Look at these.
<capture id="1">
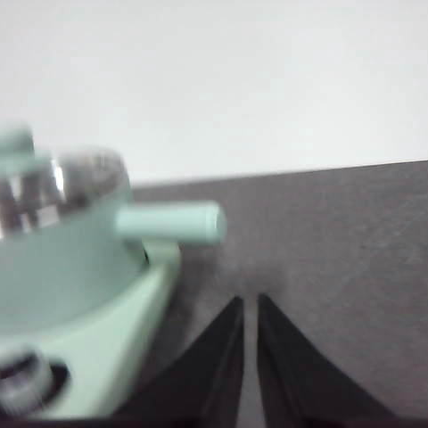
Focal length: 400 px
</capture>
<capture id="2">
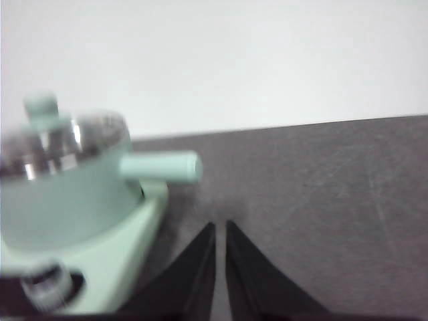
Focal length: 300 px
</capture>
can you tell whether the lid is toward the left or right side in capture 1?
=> left
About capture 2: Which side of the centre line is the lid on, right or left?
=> left
